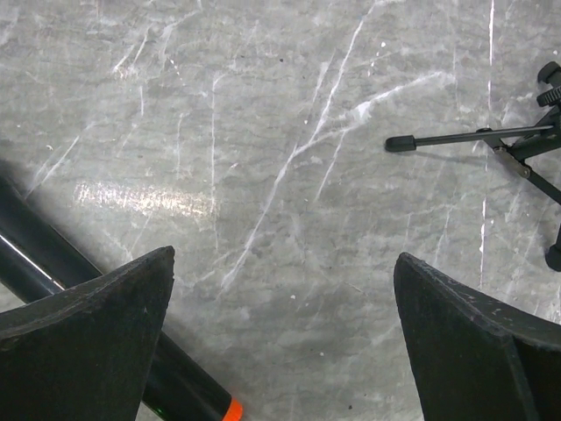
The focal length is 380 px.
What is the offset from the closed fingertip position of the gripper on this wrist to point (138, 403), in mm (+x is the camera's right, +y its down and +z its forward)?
(-46, 42, -30)

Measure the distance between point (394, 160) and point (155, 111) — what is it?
0.581 ft

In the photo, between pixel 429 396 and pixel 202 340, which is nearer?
pixel 429 396

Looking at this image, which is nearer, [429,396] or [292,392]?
[429,396]

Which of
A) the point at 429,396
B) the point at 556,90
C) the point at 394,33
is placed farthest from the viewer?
the point at 394,33

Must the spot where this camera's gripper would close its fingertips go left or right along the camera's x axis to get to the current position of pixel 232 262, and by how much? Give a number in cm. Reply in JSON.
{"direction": "left", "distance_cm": 3.3}

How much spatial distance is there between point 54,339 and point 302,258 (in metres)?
0.197

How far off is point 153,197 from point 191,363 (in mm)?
107

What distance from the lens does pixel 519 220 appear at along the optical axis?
0.304 metres

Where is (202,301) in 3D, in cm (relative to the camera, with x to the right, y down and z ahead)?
(-5.0, 5.9, 25.0)

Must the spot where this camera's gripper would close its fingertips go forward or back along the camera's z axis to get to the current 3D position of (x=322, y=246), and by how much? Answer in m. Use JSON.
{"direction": "forward", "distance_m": 0.120}

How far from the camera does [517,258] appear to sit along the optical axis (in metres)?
0.299

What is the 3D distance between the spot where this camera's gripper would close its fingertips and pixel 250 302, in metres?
0.116

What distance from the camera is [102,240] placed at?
24.3 cm

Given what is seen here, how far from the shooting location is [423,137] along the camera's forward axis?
296 mm

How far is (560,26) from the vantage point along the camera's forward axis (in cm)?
33.8

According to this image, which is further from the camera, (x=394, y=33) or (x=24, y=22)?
(x=394, y=33)

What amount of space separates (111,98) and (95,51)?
34 mm

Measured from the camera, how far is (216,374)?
24.6 centimetres

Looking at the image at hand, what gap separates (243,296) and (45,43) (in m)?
0.209

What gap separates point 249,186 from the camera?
26.5cm

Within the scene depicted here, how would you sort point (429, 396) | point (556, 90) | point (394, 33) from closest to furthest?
1. point (429, 396)
2. point (556, 90)
3. point (394, 33)

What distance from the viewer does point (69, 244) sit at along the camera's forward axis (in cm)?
22.1

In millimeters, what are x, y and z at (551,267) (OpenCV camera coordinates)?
(227, 48, 303)

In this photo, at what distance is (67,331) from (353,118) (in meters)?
0.247

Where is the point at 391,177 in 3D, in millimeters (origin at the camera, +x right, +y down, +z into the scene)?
(85, -25, 286)

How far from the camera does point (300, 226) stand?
0.880 ft
